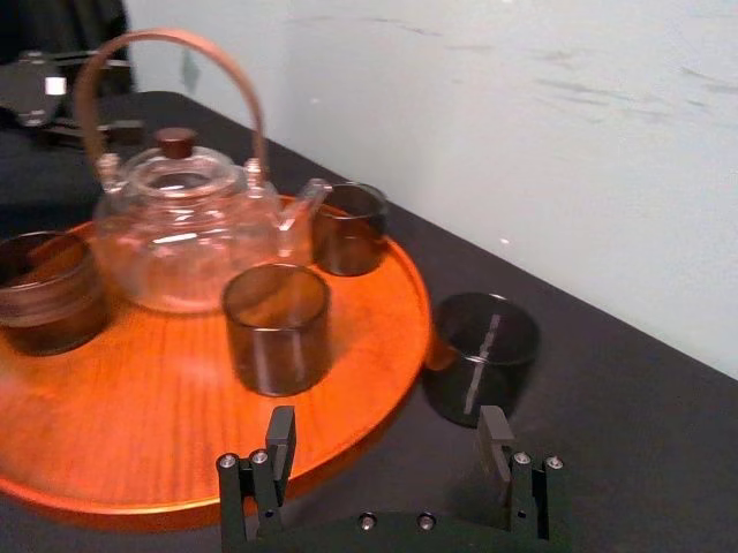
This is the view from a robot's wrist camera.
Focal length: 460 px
estimated depth of the round wooden tray at (174, 438)	26.0 cm
more remote of point (88, 30) and point (438, 159)	point (88, 30)
depth of point (57, 381)	28.6 cm
